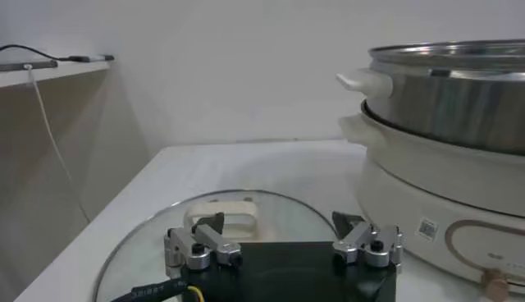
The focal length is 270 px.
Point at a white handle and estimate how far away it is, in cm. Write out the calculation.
Position in the image: (362, 133)
Endpoints: (352, 142), (369, 124)
Apparent span = √((369 − 352)² + (142 − 124)²) = 25 px
Real span ≈ 2.9 cm
Distance from the camera = focal length × real span ÷ apparent span = 270 × 2.9 ÷ 25 = 31.3 cm
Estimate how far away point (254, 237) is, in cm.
30.4
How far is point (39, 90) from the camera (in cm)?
63.2
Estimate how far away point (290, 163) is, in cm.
54.9
